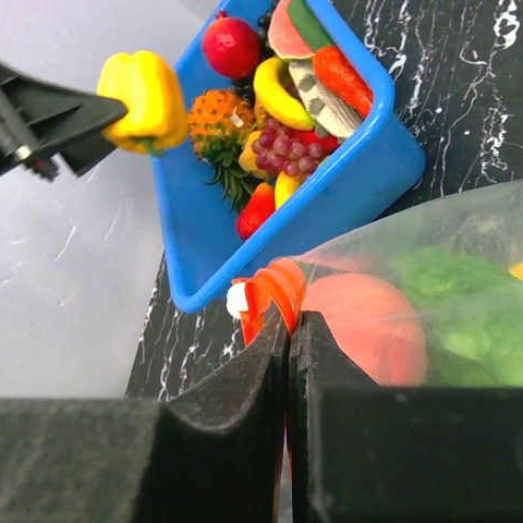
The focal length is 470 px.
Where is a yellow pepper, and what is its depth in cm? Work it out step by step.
Pixel: (140, 82)
Edges: (135, 53), (148, 153)
Apparent size = √((148 − 135)² + (153 − 53)²) = 101 px
True size ≈ 8.5 cm
Distance = focal length × true size / apparent size = 470 × 8.5 / 101 = 39.6 cm
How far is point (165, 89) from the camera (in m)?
0.412
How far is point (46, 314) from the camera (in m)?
0.718
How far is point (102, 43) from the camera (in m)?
0.756
